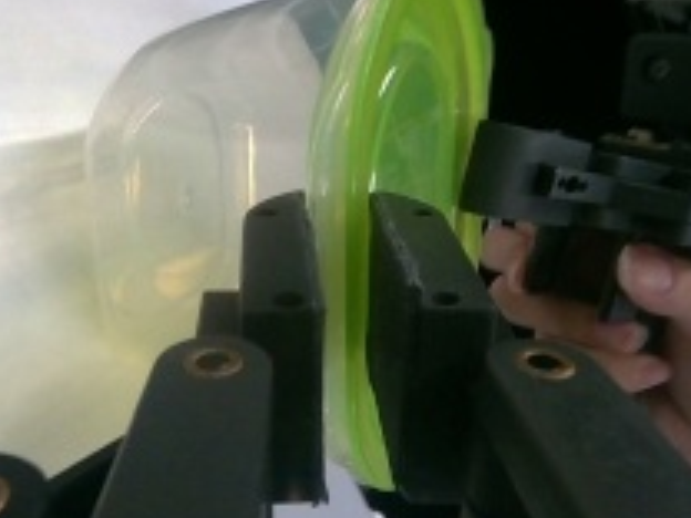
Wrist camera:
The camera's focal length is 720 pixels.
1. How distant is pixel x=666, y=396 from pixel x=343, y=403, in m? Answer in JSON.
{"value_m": 0.177}
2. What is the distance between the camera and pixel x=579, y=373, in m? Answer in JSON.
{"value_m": 0.075}
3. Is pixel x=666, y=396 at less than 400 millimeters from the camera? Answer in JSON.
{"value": true}
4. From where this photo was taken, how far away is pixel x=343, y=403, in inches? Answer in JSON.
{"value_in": 4.7}
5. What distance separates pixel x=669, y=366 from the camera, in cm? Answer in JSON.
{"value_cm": 24.2}
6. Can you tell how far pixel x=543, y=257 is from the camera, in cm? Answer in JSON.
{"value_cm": 23.5}
